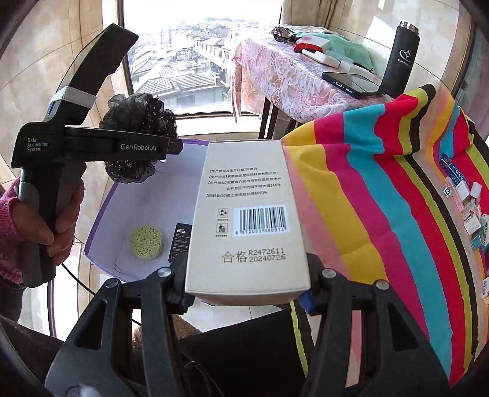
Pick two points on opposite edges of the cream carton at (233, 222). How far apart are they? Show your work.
True size ≈ 5.2 cm
Endpoints: (192, 223), (298, 222)
Apparent size = √((298 - 192)² + (223 - 222)²) = 106 px
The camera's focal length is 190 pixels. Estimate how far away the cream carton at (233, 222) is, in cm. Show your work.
Distance from the camera = focal length × true size / apparent size = 190 × 5.2 / 106 = 9.3 cm
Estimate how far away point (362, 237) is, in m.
0.166
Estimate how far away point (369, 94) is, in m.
0.234
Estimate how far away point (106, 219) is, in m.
0.279
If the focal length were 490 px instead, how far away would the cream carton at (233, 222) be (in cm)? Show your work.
Distance from the camera = focal length × true size / apparent size = 490 × 5.2 / 106 = 24.0 cm
